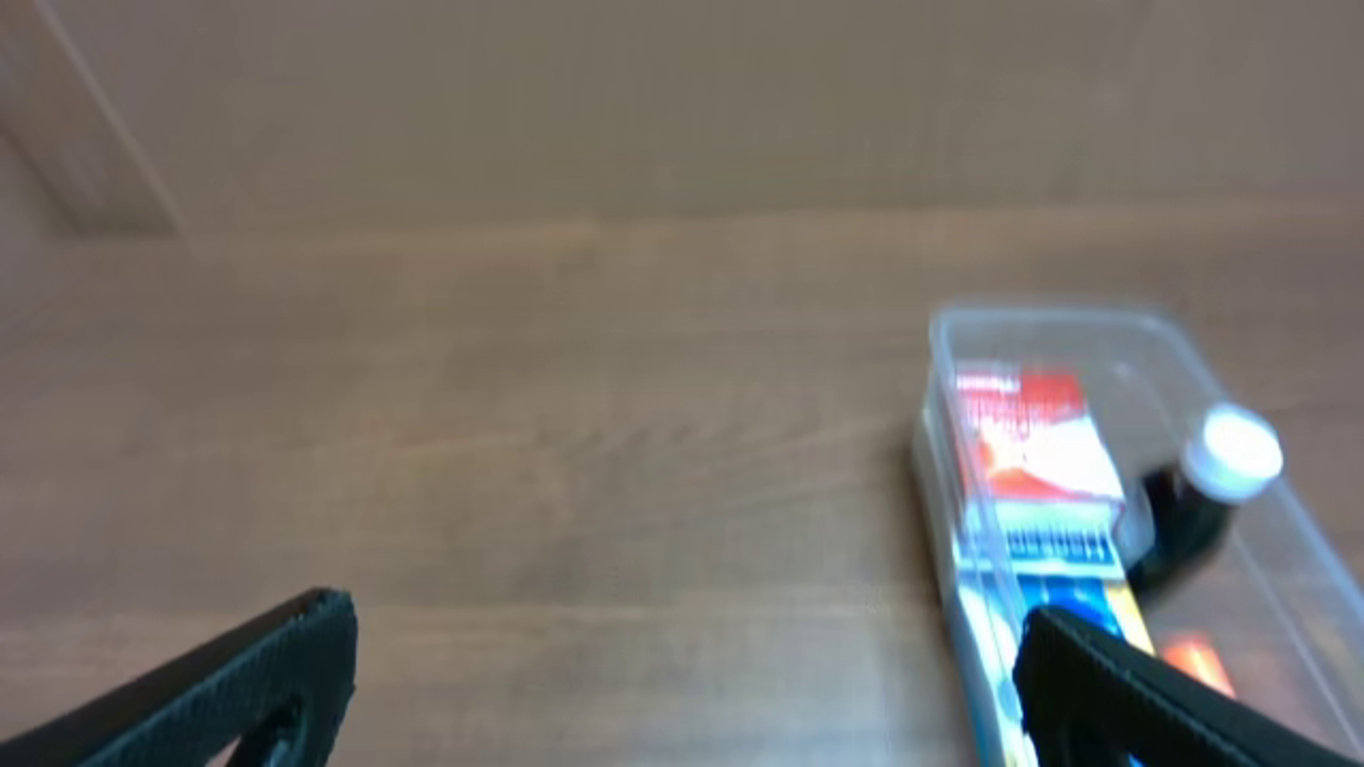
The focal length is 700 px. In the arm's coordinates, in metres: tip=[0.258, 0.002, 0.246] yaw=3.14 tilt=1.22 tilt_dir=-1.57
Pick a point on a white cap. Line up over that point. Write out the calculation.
White cap: pixel (1232, 457)
Going straight down, the gripper lands: below the image
Gap right in the image ≈ 0.234 m
Gap up in the image ≈ 0.138 m
Image right, in the arm's axes = (cos(yaw), sin(yaw)) = (cos(3.14), sin(3.14)) = (-1.000, 0.002)
Image up, in the arm's axes = (-sin(yaw), cos(yaw)) = (-0.002, -1.000)
Move = gap right * image right + gap up * image up = 0.234 * (-1.000, 0.002) + 0.138 * (-0.002, -1.000) = (-0.234, -0.138) m
Target = tip + move = (0.258, 0.002) + (-0.234, -0.138) = (0.024, -0.136) m
Distance to move = sqrt((-0.234)^2 + (-0.138)^2) = 0.272 m
Lined up before moving (within 0.02 m)? 0.272 >= 0.02, so no
